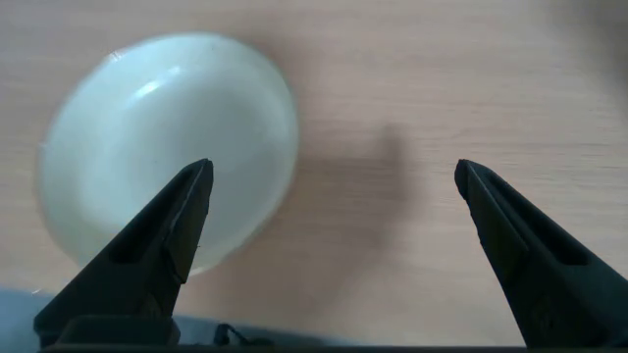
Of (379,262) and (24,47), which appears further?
(24,47)

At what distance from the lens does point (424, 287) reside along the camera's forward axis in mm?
158

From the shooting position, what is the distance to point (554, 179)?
0.554ft

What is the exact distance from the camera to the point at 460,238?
164mm

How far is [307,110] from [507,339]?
0.521ft

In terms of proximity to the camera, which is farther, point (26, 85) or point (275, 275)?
point (26, 85)

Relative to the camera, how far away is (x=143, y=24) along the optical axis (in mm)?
233

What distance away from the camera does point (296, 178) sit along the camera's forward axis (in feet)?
0.608

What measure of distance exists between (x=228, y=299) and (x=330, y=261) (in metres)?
0.057

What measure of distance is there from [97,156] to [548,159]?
0.256 meters

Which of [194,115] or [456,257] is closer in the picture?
[456,257]

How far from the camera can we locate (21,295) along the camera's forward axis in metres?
0.180

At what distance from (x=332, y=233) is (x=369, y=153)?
5.1 centimetres

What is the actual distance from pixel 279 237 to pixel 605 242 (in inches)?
6.41

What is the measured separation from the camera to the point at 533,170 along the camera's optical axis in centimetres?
17.2

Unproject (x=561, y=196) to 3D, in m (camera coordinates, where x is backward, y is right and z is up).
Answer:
(-0.166, 0.129, -0.011)

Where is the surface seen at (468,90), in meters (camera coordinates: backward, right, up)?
(-0.194, 0.094, 0.051)

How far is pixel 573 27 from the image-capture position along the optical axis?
200 mm

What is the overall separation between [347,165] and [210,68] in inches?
4.14

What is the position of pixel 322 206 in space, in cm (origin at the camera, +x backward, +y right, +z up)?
(-17.8, 0.5, -1.7)

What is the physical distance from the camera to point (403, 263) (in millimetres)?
163
